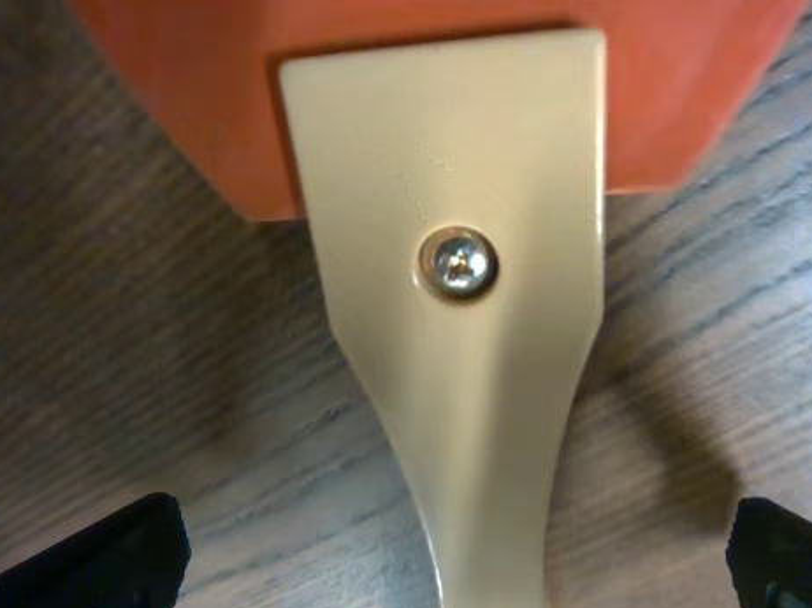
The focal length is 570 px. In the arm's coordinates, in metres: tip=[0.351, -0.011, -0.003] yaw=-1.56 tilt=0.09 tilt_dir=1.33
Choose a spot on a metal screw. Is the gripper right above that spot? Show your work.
Metal screw: at (459, 264)
Going straight down, the gripper lands at: (450, 524)
Offset right in the image ≈ 0.002 m
Offset up in the image ≈ 0.048 m
Image right, in the arm's axes = (cos(yaw), sin(yaw)) = (cos(-1.56), sin(-1.56)) = (0.011, -1.000)
Image up, in the arm's axes = (-sin(yaw), cos(yaw)) = (1.000, 0.011)
Move = offset right × image right + offset up × image up = 0.002 × (0.011, -1.000) + 0.048 × (1.000, 0.011) = (0.048, -0.001) m
Goal = tip + move = (0.351, -0.011) + (0.048, -0.001) = (0.399, -0.012) m
Distance to move = √(0.048² + (-0.001)²) = 0.048 m
Lined up (within 0.02 m)? 0.048 ≥ 0.02, so no
